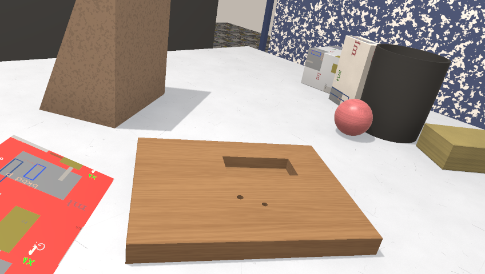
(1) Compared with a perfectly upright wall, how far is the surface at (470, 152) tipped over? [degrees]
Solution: 0
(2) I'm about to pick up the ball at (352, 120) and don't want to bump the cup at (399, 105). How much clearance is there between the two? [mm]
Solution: 6
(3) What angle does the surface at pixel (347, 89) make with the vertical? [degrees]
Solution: 0
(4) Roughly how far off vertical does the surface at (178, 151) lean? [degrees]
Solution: 90
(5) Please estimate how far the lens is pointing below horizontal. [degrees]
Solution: 25
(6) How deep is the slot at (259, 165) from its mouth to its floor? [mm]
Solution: 10
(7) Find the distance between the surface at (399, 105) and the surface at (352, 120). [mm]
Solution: 59
